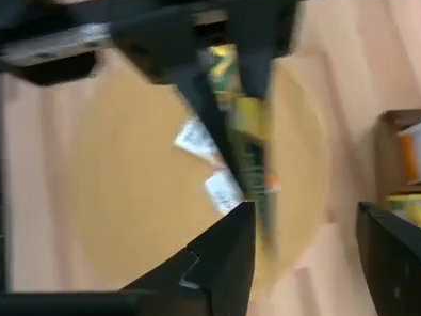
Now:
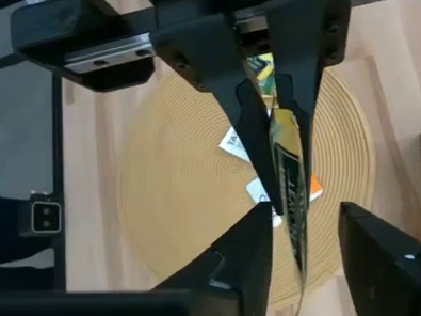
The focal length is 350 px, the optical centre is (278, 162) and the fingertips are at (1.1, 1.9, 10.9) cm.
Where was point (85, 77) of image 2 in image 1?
[29, 71]
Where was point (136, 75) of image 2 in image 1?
[83, 69]
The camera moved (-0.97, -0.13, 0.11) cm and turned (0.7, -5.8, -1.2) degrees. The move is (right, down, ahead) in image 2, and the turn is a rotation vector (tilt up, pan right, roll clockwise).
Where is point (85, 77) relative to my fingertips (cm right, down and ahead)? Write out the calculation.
Match in image 1: (29, 71)
Lens distortion: too large to triangulate
Estimated depth ≈ 16.2 cm
Right of the camera = (x - centre x) * depth / focal length = (85 - 278) * 16.2 / 350 = -8.9 cm
Down from the camera = (y - centre y) * depth / focal length = (77 - 162) * 16.2 / 350 = -3.9 cm
Offset = (right, down, depth) - fingertips = (-8.9, -3.9, 16.2) - (1.1, 1.9, 10.9) = (-10.0, -5.8, 5.3) cm
Between the fingers? no
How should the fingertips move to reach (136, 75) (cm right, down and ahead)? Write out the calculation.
Match in image 1: (83, 69)
Lens distortion: too large to triangulate
Estimated depth ≈ 17.8 cm
Right of the camera = (x - centre x) * depth / focal length = (136 - 278) * 17.8 / 350 = -7.2 cm
Down from the camera = (y - centre y) * depth / focal length = (75 - 162) * 17.8 / 350 = -4.4 cm
Offset = (right, down, depth) - fingertips = (-7.2, -4.4, 17.8) - (1.1, 1.9, 10.9) = (-8.3, -6.3, 6.9) cm
Between the fingers? no
